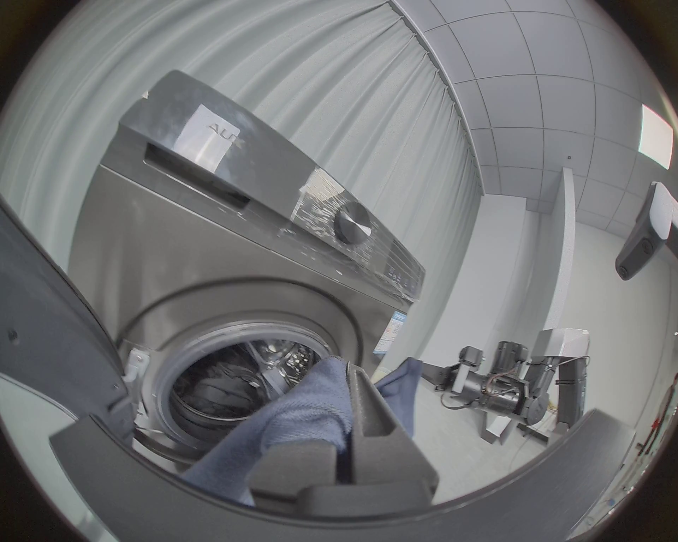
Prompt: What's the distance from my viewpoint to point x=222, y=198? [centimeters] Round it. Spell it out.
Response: Sixteen centimetres

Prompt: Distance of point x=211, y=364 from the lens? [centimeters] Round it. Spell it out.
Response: Forty-one centimetres

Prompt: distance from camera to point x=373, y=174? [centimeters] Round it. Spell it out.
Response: Ninety-three centimetres

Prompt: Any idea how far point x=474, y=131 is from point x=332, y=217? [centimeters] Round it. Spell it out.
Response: Two hundred sixty-two centimetres

